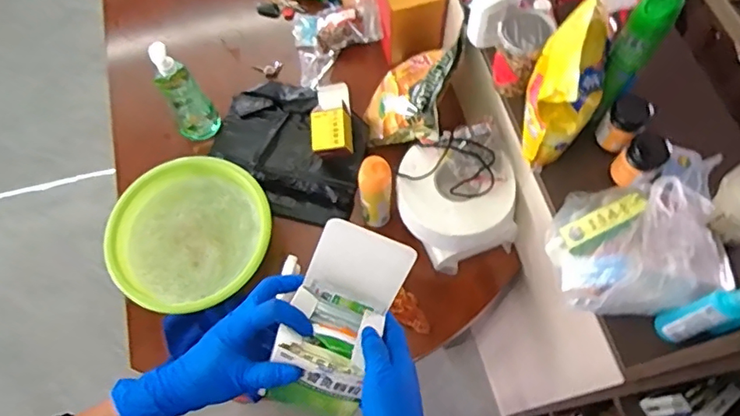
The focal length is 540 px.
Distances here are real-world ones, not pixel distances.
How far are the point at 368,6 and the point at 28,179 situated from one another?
202.3 centimetres

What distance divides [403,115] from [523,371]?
0.733m

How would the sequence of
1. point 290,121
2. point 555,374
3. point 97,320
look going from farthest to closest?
point 97,320 → point 290,121 → point 555,374

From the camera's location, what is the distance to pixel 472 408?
185.4 centimetres

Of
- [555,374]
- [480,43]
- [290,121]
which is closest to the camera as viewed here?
[480,43]

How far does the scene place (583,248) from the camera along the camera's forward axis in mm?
867

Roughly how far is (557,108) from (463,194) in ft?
0.846

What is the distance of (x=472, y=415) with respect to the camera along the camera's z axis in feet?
6.057

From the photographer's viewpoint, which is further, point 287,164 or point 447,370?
point 447,370

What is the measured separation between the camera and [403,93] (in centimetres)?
119.3

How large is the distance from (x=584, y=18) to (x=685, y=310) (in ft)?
1.452

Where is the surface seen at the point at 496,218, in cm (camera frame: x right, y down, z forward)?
(24.0, 2.0, 103.2)

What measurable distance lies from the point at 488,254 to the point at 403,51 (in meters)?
0.519

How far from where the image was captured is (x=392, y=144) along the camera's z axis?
1207 millimetres

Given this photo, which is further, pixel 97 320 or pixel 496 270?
pixel 97 320

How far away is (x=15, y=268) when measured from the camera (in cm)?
198.8

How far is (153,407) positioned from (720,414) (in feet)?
2.611

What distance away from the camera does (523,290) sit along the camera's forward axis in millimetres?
1228

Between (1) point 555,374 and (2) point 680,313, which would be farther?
(1) point 555,374

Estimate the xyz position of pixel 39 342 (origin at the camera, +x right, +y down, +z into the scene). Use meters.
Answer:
(-1.099, 0.447, 1.810)

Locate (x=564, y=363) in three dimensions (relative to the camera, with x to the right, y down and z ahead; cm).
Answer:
(39.6, 31.7, 111.0)

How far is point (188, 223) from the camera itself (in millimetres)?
1147

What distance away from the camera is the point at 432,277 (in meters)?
1.176
